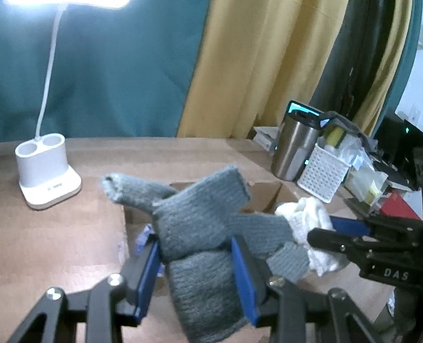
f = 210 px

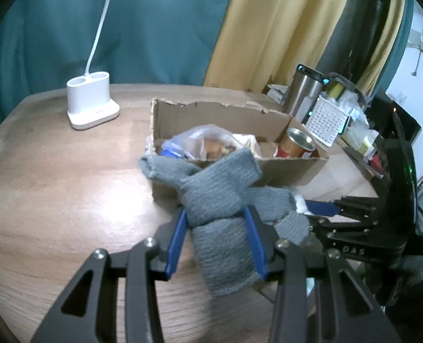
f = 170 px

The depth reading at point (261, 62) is 48 centimetres.
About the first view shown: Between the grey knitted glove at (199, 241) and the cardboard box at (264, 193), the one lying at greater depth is the cardboard box.
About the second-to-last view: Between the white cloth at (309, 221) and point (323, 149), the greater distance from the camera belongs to point (323, 149).
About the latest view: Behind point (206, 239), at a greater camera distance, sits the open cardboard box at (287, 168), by 11 centimetres.
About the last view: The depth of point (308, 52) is 46 centimetres.
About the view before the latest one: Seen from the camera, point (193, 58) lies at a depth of 43 centimetres.
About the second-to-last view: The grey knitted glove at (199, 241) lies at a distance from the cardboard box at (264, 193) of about 25 centimetres.
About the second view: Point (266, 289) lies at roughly 14 centimetres from the camera.
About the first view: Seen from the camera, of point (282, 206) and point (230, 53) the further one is point (230, 53).
